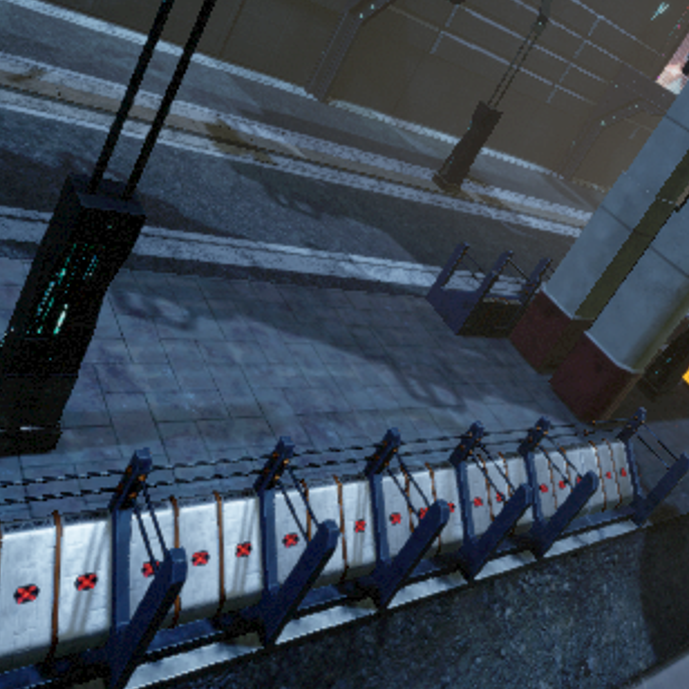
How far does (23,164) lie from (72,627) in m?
6.94

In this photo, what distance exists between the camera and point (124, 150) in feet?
38.8

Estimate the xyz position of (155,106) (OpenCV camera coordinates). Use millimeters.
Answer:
(-3614, -4673, 13893)

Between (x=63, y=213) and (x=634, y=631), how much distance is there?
8.68 metres

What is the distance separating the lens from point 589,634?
9.27 m

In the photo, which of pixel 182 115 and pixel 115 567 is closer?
pixel 115 567

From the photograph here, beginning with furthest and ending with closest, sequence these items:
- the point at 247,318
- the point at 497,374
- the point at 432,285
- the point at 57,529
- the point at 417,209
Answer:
the point at 417,209 → the point at 432,285 → the point at 497,374 → the point at 247,318 → the point at 57,529

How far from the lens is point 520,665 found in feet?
27.6

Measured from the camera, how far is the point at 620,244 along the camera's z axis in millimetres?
10883

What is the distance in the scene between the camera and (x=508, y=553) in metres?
8.33

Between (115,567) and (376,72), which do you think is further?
(376,72)

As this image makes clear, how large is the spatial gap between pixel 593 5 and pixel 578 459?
757 inches

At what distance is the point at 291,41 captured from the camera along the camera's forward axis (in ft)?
61.2

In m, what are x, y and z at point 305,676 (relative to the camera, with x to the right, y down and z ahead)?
(-0.26, 2.71, 6.72)

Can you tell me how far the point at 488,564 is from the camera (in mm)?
8131

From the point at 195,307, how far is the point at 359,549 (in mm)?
3923

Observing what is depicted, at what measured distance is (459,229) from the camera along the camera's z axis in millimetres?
16339

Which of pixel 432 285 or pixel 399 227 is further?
pixel 399 227

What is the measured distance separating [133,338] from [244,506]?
295cm

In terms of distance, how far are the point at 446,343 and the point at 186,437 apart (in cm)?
519

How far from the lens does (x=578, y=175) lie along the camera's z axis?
1132 inches

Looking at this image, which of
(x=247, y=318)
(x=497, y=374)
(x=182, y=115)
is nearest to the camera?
(x=247, y=318)

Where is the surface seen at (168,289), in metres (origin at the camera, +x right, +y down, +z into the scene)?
(-2.16, -0.77, 9.46)
